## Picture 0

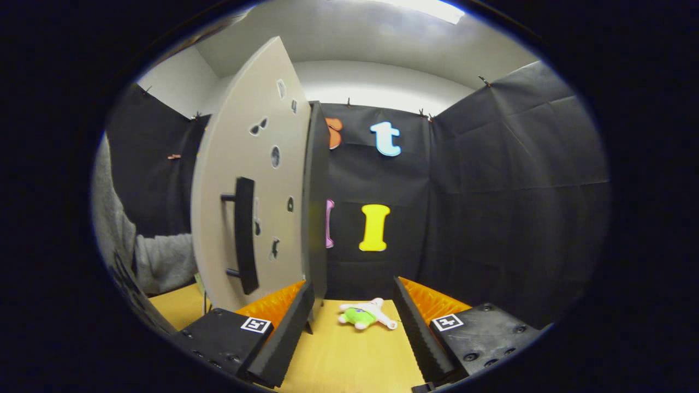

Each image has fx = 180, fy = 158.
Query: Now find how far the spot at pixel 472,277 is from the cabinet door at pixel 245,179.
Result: 86.9 cm
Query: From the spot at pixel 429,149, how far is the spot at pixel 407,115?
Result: 29.9 cm
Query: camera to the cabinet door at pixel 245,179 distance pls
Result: 15.1 cm
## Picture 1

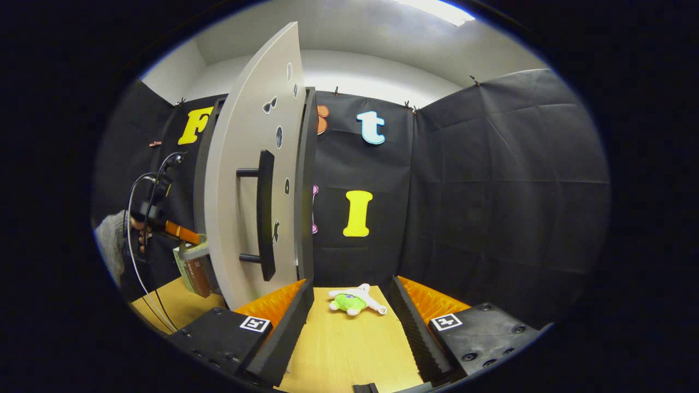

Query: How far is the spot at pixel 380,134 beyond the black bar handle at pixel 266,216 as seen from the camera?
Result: 80.8 cm
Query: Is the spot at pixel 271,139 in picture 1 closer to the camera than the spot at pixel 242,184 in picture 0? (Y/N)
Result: N
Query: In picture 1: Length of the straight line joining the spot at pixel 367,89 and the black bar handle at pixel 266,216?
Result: 123.6 cm
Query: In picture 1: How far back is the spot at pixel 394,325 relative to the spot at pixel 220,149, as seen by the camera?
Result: 36.8 cm
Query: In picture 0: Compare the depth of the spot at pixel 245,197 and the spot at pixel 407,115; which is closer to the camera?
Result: The spot at pixel 245,197
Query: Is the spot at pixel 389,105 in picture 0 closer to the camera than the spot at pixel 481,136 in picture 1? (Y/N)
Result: N
